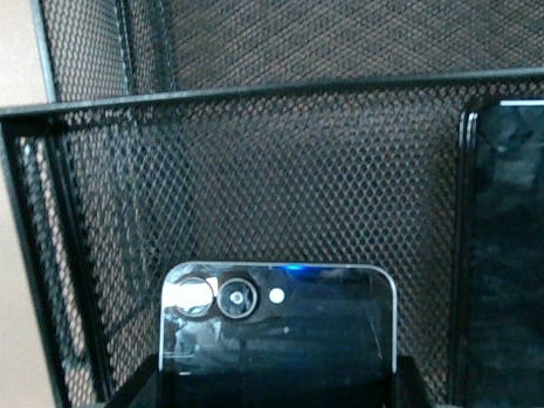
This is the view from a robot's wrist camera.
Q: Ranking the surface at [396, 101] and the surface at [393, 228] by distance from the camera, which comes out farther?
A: surface at [393, 228]
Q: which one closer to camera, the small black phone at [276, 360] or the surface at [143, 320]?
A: small black phone at [276, 360]
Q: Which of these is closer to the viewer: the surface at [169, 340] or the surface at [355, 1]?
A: surface at [169, 340]
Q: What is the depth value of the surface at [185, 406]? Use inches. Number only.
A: 5.6
